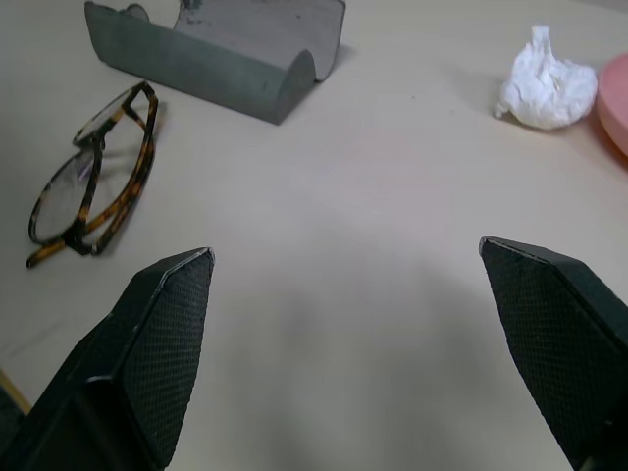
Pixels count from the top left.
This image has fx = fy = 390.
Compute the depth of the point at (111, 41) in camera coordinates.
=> Roughly 270mm from the viewpoint.
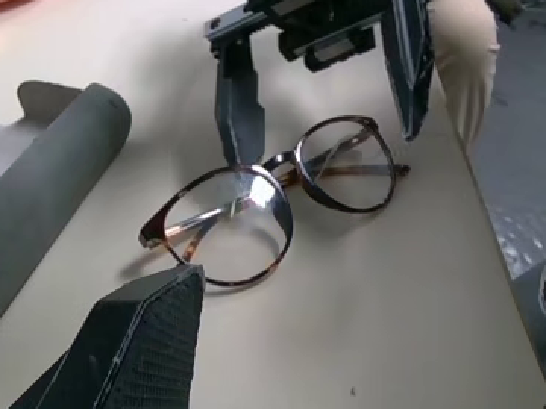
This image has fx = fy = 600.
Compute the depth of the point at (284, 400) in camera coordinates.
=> Roughly 196mm from the viewpoint.
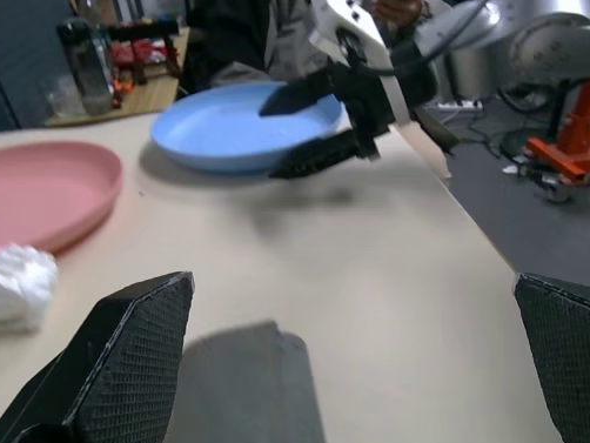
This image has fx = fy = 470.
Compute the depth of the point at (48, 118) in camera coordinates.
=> Roughly 1032mm from the viewpoint.
